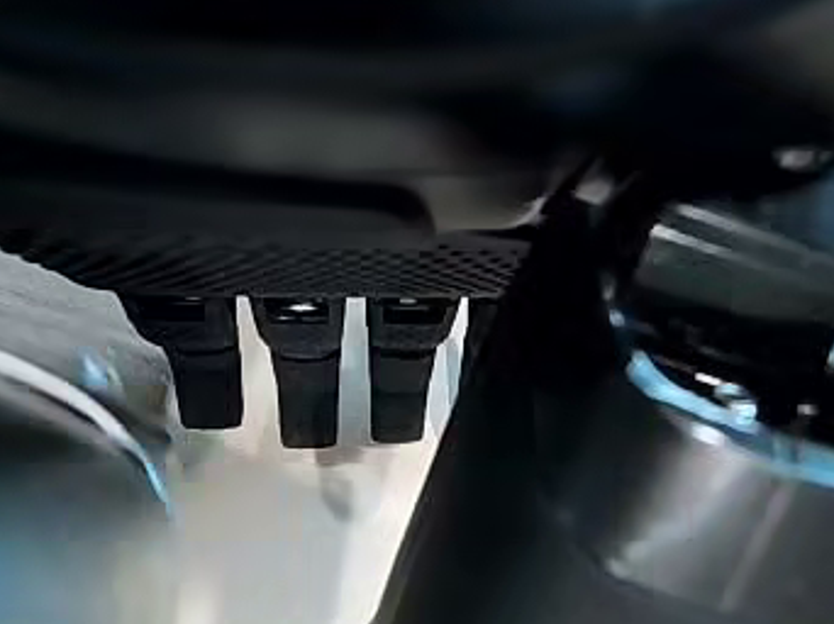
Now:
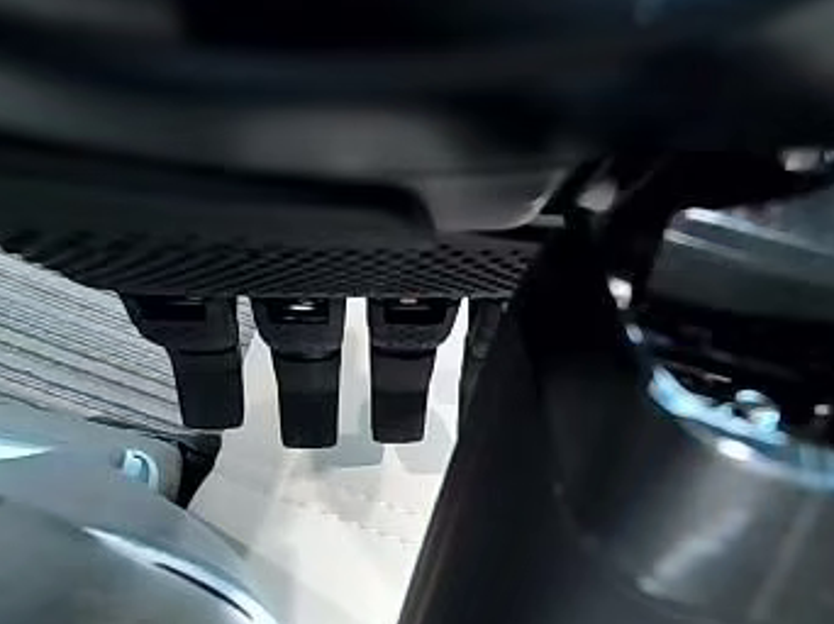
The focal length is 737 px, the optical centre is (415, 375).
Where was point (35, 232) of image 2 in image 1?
on the gripper
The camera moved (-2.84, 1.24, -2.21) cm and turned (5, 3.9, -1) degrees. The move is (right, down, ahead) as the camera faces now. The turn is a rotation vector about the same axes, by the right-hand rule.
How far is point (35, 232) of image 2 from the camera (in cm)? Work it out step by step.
Match in image 1: it moves with the camera, so can't triangulate
Depth by eye ~ 6.8 cm
